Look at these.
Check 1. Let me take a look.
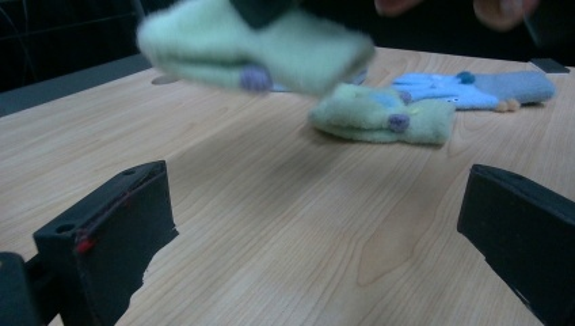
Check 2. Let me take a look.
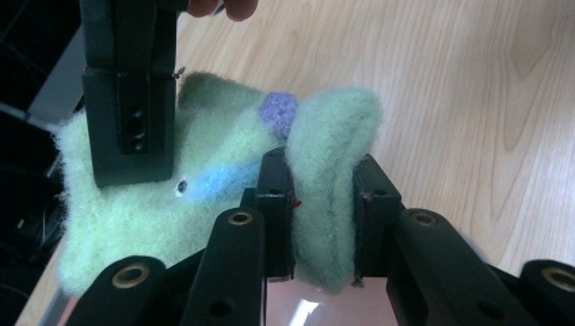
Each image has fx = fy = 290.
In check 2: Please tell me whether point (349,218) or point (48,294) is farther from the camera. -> point (48,294)
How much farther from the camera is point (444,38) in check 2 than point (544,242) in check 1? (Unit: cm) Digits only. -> 18.9
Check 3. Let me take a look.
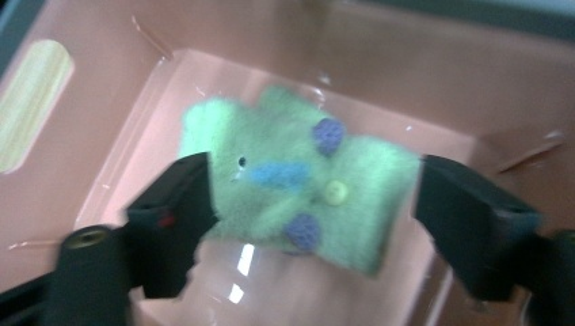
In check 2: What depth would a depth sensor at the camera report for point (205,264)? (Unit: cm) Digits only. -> 5.5
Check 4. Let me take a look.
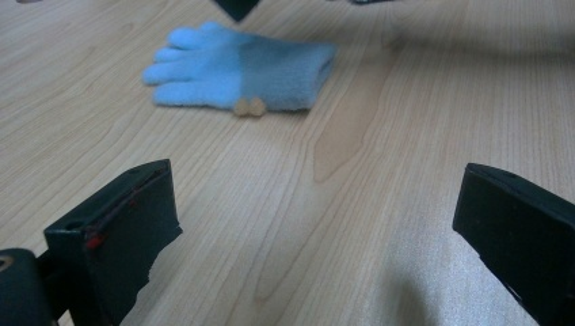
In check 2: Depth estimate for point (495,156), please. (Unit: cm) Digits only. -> 19.9
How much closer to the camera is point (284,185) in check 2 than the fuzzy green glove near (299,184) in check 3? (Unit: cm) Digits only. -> 3.4
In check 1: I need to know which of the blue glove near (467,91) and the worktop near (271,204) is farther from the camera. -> blue glove
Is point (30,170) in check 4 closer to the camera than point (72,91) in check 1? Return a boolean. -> true
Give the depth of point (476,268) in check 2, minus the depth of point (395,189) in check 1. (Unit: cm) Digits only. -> -13.5
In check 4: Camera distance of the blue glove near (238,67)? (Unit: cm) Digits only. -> 18.4
